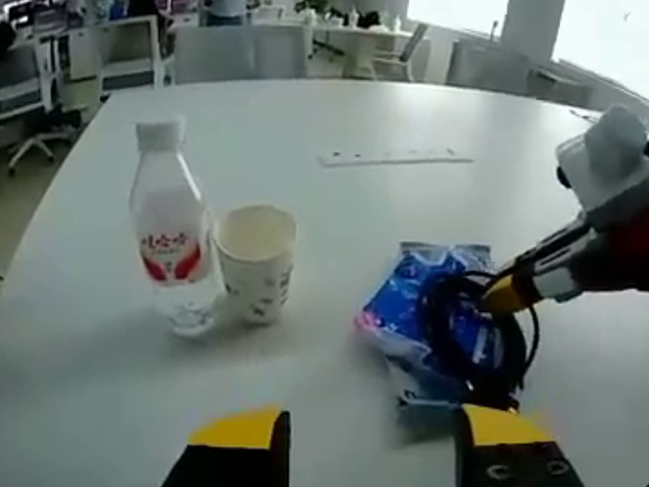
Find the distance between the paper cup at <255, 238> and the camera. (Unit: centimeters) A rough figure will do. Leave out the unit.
30
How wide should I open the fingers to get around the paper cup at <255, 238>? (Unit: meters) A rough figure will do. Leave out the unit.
0.05
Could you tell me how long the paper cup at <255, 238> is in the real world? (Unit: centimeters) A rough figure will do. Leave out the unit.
10
